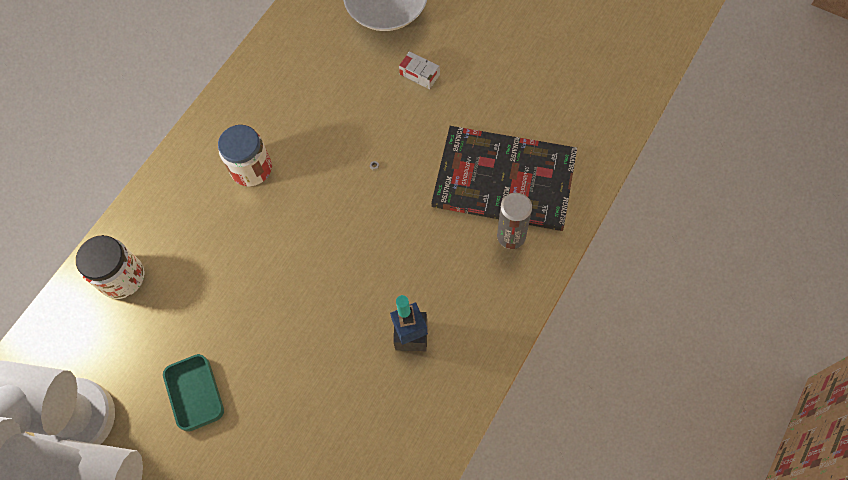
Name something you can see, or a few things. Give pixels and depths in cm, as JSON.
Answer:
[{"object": "cube", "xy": [410, 330], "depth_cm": 130.8}, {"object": "jar", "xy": [109, 266], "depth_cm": 136.7}]

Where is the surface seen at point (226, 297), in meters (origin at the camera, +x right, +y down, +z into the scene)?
(-0.357, 0.104, 1.449)

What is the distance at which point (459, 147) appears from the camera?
153.2 cm

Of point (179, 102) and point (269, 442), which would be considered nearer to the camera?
point (269, 442)

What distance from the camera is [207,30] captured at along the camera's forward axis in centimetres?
271.0

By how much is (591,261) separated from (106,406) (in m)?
1.443

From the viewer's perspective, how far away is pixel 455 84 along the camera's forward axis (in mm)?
1607

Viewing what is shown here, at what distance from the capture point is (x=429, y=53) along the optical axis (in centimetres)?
163.8

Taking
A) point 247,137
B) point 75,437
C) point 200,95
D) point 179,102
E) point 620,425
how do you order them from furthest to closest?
point 179,102 → point 620,425 → point 200,95 → point 247,137 → point 75,437

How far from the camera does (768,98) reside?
253.0 cm

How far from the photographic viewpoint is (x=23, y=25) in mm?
2746

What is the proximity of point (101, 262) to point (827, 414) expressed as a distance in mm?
1634

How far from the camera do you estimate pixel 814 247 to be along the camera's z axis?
7.653ft

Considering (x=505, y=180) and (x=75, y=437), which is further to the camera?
(x=505, y=180)

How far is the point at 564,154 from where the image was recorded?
4.981ft

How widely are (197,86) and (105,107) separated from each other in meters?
0.303

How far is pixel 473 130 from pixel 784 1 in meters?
1.684

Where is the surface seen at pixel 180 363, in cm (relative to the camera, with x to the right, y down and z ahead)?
(-42.2, 21.4, 138.9)
